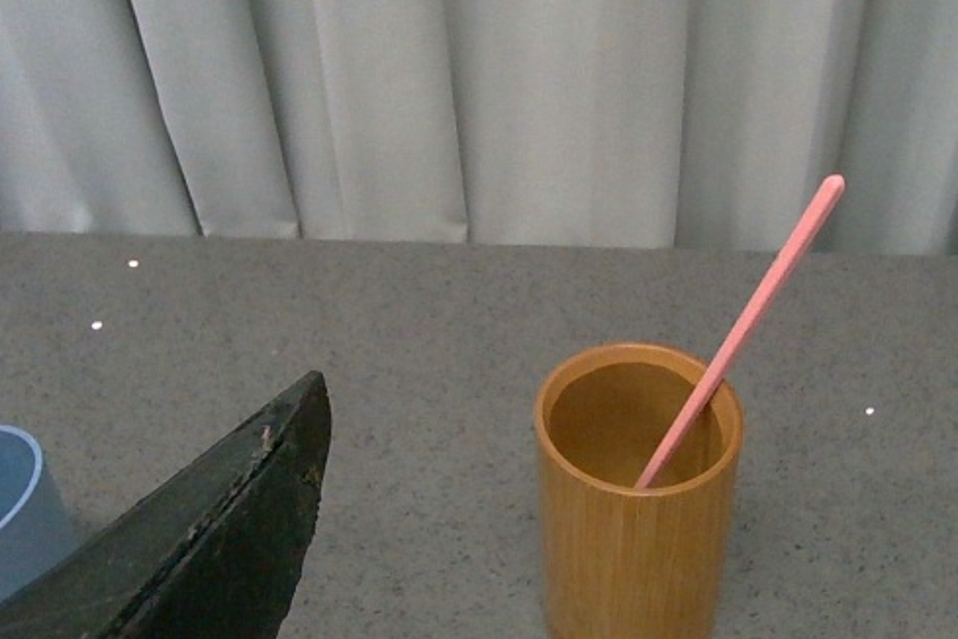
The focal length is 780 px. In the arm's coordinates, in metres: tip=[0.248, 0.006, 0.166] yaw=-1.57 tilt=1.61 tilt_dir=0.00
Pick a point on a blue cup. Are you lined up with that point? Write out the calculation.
Blue cup: at (6, 522)
Going straight down, the gripper lands: below the picture
Offset right in the picture ~ -0.223 m
Offset up in the picture ~ 0.123 m
Picture right, in the arm's axes = (cos(yaw), sin(yaw)) = (cos(-1.57), sin(-1.57)) = (0.001, -1.000)
Picture up, in the arm's axes = (-sin(yaw), cos(yaw)) = (1.000, 0.001)
Move = offset right * picture right + offset up * picture up = -0.223 * (0.001, -1.000) + 0.123 * (1.000, 0.001) = (0.123, 0.223) m
Goal = tip + move = (0.248, 0.006) + (0.123, 0.223) = (0.371, 0.229) m
Distance to move = sqrt(0.123**2 + 0.223**2) = 0.255 m
Lined up (within 0.02 m)? 0.255 >= 0.02, so no
